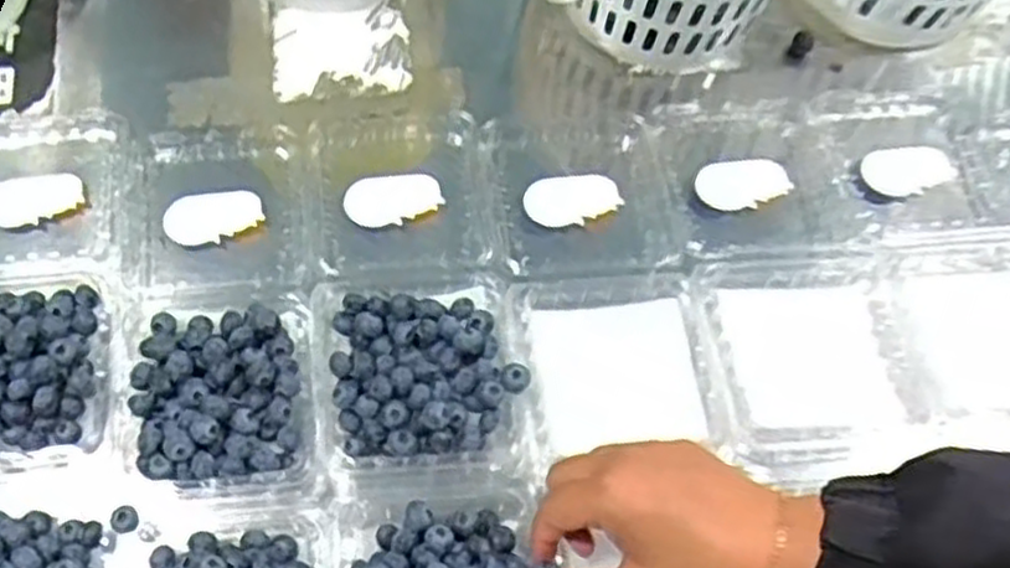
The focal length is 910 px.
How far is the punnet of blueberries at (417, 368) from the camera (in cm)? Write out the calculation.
Edges: (328, 374), (530, 376)
True size ≈ 11.7 cm
Apparent size = √((530 - 328)² + (376 - 374)²) = 202 px
Depth = focal length × true size / apparent size = 910 × 11.7 / 202 = 52.7 cm
